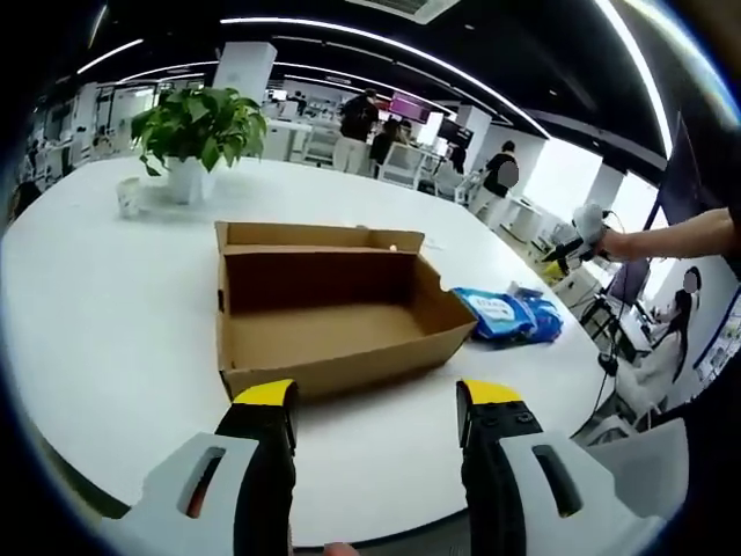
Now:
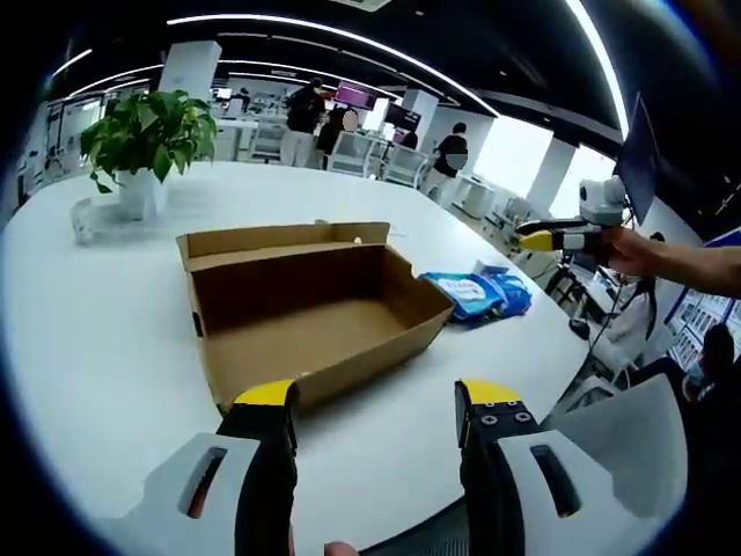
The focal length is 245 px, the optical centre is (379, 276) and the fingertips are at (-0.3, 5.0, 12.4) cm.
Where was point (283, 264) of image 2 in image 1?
[314, 260]
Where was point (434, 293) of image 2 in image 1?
[459, 307]
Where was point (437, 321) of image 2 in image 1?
[457, 333]
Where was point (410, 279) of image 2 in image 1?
[437, 290]
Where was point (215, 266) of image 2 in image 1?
[249, 253]
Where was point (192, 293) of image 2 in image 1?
[222, 274]
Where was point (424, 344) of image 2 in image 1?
[443, 356]
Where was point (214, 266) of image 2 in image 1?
[248, 253]
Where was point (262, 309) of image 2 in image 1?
[288, 299]
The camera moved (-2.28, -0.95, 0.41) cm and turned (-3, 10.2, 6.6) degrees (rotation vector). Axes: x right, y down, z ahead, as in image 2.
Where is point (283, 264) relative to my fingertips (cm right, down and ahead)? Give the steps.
Same point in image 1: (314, 260)
Lens distortion: too large to triangulate
Depth ≈ 28.1 cm
Right of the camera ≈ -11.8 cm
Down from the camera ≈ -1.4 cm
From the fingertips = (right, down, depth) − fingertips = (-11.8, -1.4, 28.1) − (-0.3, 5.0, 12.4) = (-11.5, -6.4, 15.7) cm
Between the fingers? no
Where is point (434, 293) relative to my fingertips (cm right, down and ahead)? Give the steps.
Same point in image 1: (459, 307)
Lens distortion: too large to triangulate
Depth ≈ 33.3 cm
Right of the camera ≈ 7.6 cm
Down from the camera ≈ 2.4 cm
From the fingertips = (right, down, depth) − fingertips = (7.6, 2.4, 33.3) − (-0.3, 5.0, 12.4) = (7.9, -2.6, 20.9) cm
Between the fingers? no
